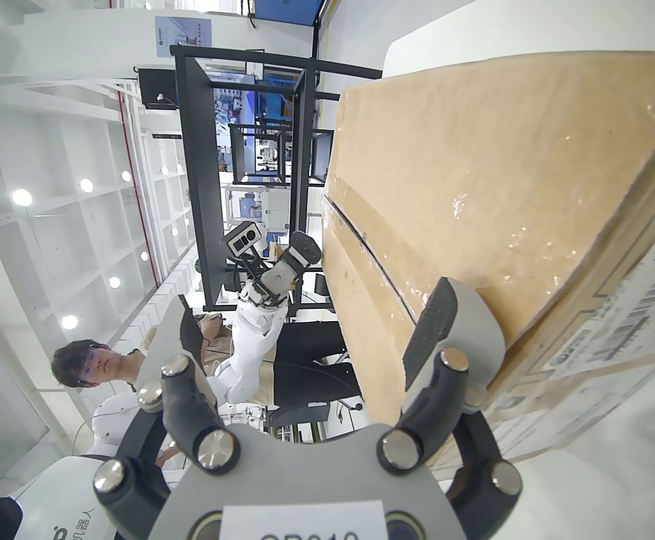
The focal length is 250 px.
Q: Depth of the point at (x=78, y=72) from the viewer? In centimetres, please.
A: 255.2
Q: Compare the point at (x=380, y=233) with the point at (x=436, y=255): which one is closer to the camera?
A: point at (x=436, y=255)
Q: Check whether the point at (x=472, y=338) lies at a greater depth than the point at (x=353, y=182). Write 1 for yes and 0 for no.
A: 0
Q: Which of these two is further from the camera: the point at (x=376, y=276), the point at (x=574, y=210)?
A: point at (x=376, y=276)
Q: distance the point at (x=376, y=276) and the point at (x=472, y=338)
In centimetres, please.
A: 11.2
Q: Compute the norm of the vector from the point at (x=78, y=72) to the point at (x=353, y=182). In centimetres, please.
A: 436.6
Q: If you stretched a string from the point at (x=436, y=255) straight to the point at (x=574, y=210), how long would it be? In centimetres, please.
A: 6.0
